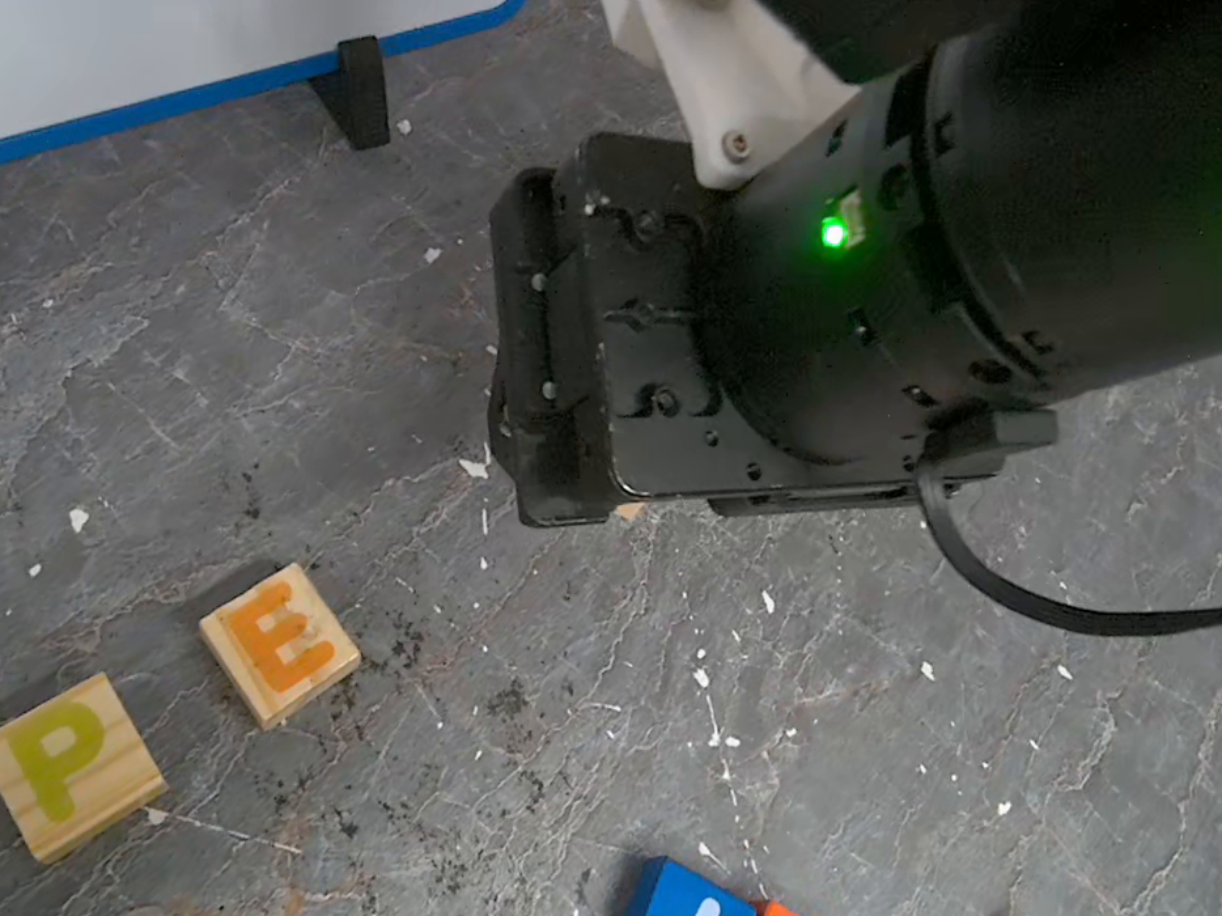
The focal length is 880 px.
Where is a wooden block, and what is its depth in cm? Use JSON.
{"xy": [68, 759], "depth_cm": 20.3}
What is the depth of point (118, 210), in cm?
26.9
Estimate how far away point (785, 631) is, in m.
0.289
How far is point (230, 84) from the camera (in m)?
0.271
